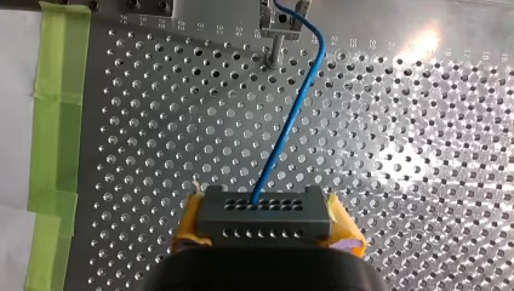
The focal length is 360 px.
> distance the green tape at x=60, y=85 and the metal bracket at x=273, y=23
25 cm
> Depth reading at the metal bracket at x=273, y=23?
26 cm
